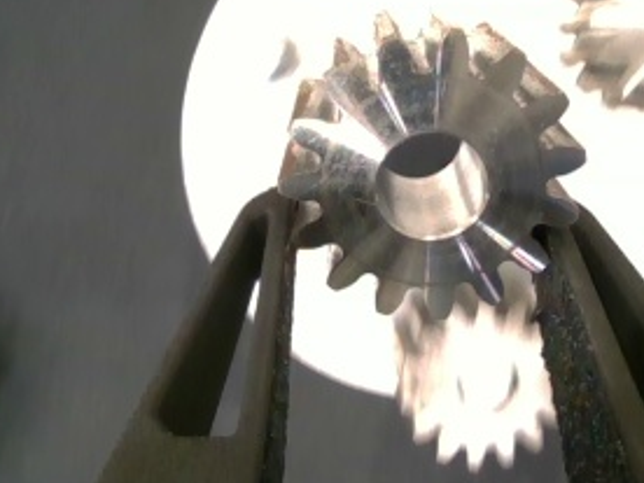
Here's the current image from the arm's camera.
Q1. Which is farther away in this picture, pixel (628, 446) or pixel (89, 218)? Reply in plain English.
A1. Pixel (89, 218) is further away.

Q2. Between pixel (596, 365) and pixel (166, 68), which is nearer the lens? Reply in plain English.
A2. The closer one is pixel (596, 365).

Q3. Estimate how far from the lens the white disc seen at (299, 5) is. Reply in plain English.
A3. Depth: 7.4 inches.

